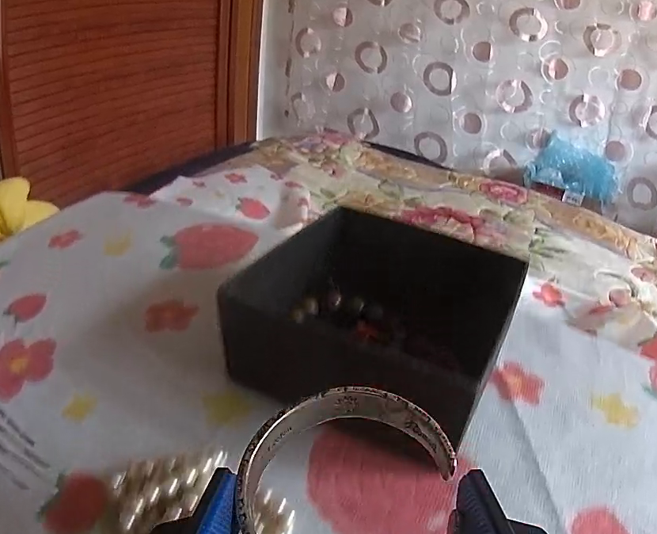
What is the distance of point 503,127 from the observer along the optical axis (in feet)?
6.32

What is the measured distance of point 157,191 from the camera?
964 millimetres

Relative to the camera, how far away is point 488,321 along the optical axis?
286 mm

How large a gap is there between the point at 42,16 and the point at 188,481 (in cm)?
97.8

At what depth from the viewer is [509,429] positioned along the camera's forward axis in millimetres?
230

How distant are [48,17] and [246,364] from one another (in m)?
0.93

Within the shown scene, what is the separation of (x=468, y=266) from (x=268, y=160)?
107.1 cm

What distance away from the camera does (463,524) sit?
9.9 cm

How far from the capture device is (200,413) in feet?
0.76

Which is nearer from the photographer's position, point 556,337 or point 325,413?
point 325,413

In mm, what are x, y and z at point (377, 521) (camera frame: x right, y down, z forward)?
(20, 105, 183)

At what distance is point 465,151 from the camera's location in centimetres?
204.5

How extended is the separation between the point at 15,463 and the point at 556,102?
6.849 ft

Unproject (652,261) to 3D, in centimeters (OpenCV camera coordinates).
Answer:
(83.9, -5.1, 107.5)

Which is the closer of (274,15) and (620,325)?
(620,325)

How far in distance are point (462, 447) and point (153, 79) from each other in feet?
3.81

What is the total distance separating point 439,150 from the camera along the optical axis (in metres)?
2.10

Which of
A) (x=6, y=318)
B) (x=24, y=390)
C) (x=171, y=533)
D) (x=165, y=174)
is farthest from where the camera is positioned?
(x=165, y=174)

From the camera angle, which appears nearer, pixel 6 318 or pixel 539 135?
pixel 6 318

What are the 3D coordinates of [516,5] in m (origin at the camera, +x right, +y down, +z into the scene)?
(0.726, -1.099, 1.675)

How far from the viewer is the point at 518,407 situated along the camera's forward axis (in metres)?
0.24

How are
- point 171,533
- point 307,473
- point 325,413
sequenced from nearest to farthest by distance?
point 171,533
point 325,413
point 307,473

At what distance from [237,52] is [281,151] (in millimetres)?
341
